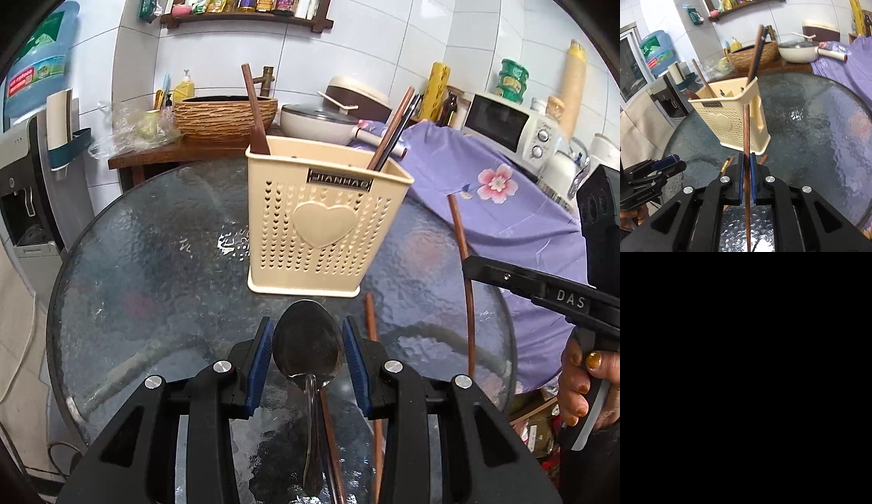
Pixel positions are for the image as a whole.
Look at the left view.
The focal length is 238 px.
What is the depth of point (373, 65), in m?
0.870
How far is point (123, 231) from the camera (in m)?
0.298
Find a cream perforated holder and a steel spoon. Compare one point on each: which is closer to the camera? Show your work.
Cream perforated holder: pixel (322, 217), depth ≈ 20.2 cm
Steel spoon: pixel (308, 345), depth ≈ 10.7 cm
Comparison: 10.7 < 20.2
Closer: steel spoon
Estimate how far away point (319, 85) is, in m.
0.920
